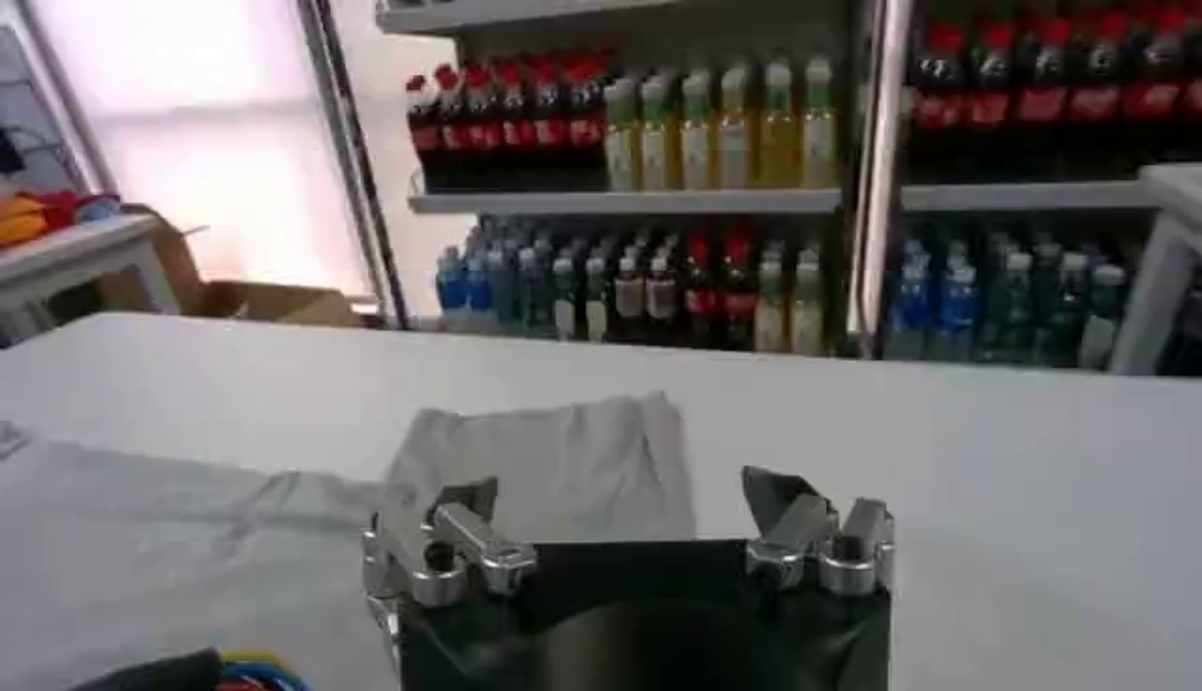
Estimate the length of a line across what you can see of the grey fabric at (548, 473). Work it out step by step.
Real size ~ 17.5 cm
Opposite edges: (387, 484), (684, 465)
Apparent size = sqrt((684 - 387)**2 + (484 - 465)**2) = 298 px
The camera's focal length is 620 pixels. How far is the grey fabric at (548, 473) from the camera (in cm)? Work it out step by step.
Depth = focal length * real size / apparent size = 620 * 17.5 / 298 = 36.4 cm
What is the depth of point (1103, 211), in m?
1.12
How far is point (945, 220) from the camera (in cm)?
122.6
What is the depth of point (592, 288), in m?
1.32
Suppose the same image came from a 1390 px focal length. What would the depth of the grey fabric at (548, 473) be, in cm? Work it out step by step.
Depth = focal length * real size / apparent size = 1390 * 17.5 / 298 = 81.6 cm
